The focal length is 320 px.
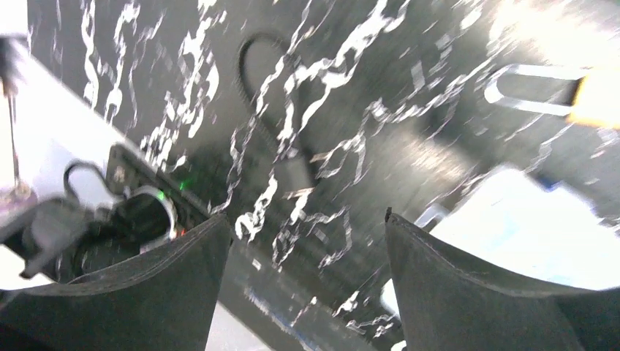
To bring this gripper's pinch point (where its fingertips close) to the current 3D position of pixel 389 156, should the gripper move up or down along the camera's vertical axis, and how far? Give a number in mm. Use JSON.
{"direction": "up", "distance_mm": 36}

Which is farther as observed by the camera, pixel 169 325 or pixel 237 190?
pixel 237 190

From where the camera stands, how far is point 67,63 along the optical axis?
1.260 feet

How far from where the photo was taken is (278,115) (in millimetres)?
280

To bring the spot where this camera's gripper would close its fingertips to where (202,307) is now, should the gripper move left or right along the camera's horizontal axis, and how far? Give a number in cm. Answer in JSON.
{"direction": "left", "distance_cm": 3.6}

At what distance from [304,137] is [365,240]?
0.351 feet

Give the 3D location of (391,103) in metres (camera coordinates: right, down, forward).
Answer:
(0.060, -0.056, 0.234)

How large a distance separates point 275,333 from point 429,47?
0.352m

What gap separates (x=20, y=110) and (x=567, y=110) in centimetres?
65.8

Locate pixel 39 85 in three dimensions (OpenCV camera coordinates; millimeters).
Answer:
(-371, -128, 428)

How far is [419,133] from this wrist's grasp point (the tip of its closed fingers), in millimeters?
128

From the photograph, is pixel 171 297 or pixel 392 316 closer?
pixel 171 297

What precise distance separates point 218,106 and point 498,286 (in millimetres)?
287

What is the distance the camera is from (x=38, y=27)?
38.4 centimetres

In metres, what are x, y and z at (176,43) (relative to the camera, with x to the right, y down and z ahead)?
(-0.128, -0.129, 0.301)

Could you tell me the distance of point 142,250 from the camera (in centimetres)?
33.8

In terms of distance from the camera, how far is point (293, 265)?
336mm

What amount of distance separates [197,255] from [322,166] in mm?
183

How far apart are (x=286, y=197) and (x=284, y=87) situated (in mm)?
103

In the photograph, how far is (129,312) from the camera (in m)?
0.067

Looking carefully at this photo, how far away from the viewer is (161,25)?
30.1 cm

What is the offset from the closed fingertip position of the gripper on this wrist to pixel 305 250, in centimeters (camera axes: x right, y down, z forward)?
(-0.3, 5.3, 17.2)

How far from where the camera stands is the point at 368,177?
0.863ft

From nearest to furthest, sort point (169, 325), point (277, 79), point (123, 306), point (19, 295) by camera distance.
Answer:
point (19, 295) < point (123, 306) < point (169, 325) < point (277, 79)

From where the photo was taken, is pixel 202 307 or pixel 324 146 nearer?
pixel 202 307

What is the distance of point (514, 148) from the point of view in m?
0.210

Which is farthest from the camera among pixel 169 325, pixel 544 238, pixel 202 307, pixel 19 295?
pixel 544 238
